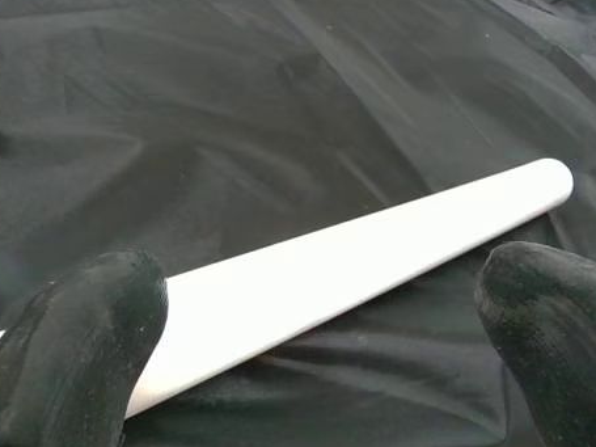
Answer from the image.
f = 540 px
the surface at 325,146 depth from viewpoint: 0.257 metres
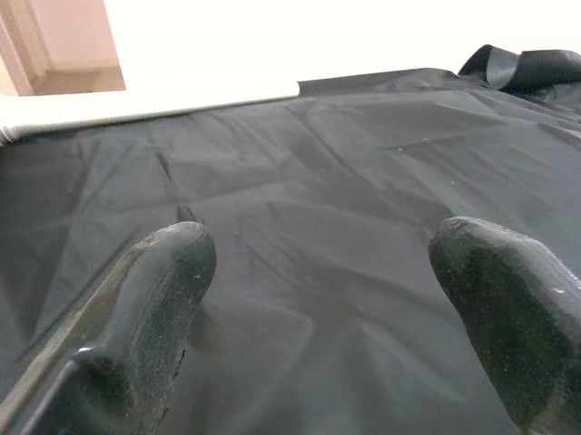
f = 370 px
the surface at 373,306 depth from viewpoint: 0.233 metres
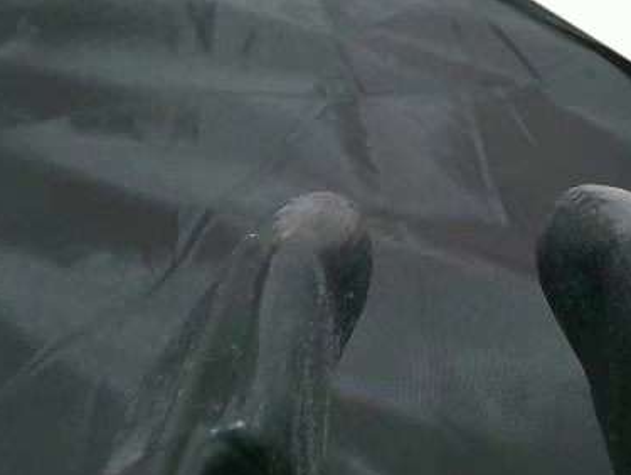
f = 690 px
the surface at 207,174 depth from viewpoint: 0.252 metres
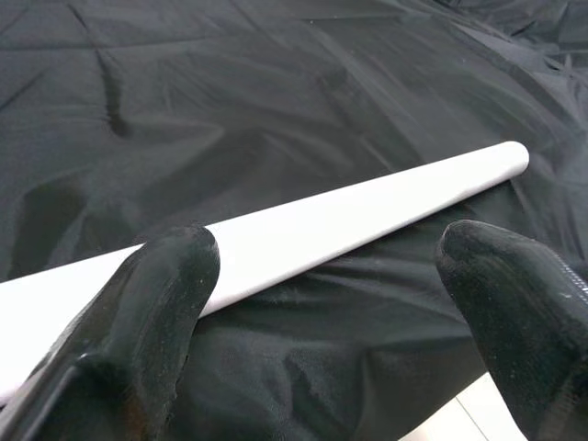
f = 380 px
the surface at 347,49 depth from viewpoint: 0.363 metres
